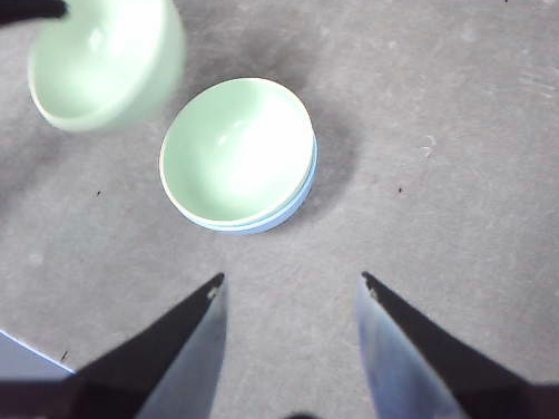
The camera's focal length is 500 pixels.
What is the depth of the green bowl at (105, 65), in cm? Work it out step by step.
True size ≈ 13.8 cm
Edge pixels: (31, 94), (171, 3)
Size in pixels = √((171 - 31)² + (94 - 3)²) = 167 px
Depth = focal length · true size / size in pixels = 500 · 13.8 / 167 = 41.3 cm
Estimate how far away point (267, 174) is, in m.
0.479
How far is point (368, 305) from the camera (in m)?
0.117
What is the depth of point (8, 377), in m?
0.447
